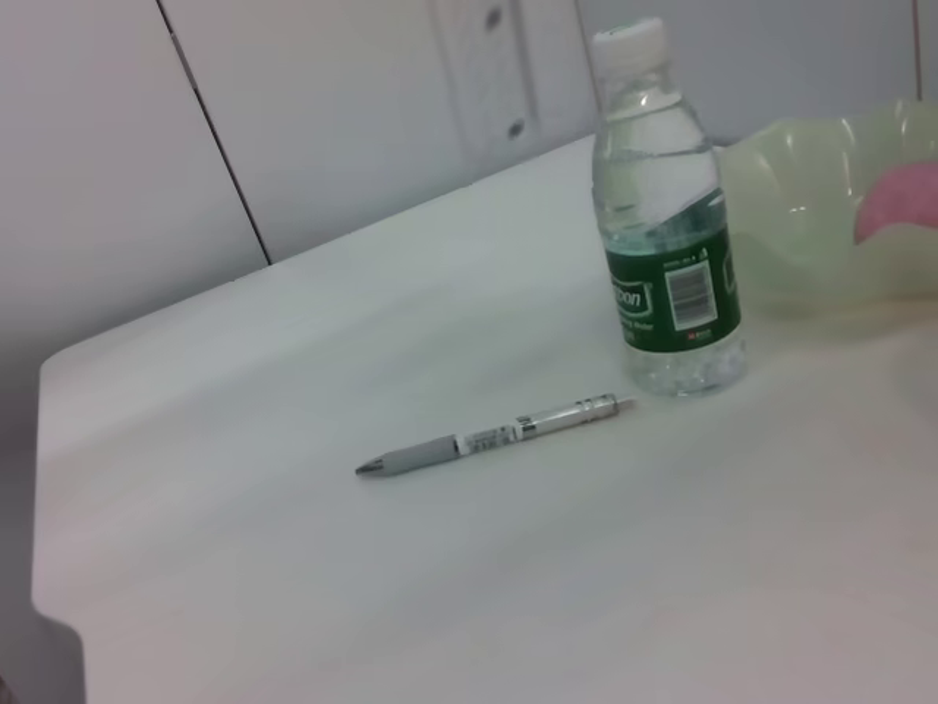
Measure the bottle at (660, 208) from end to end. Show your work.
True size ≈ 17.9 cm
Opposite edges: (623, 29), (699, 393)
Size in pixels = sqrt((699 - 623)^2 + (393 - 29)^2) = 372 px
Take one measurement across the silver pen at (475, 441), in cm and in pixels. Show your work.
True size ≈ 14.9 cm
Opposite edges: (356, 473), (633, 399)
Size in pixels = sqrt((633 - 356)^2 + (473 - 399)^2) = 287 px
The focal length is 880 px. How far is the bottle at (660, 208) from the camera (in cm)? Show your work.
Depth = focal length * true size / size in pixels = 880 * 17.9 / 372 = 42.3 cm
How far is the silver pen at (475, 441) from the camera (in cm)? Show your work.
Depth = focal length * true size / size in pixels = 880 * 14.9 / 287 = 45.7 cm
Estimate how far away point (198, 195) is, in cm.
81.2
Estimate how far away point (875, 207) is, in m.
0.475
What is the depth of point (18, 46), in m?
0.716
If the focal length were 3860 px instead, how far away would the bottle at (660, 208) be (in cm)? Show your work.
Depth = focal length * true size / size in pixels = 3860 * 17.9 / 372 = 185.7 cm
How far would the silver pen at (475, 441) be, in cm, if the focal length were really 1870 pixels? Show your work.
Depth = focal length * true size / size in pixels = 1870 * 14.9 / 287 = 97.1 cm
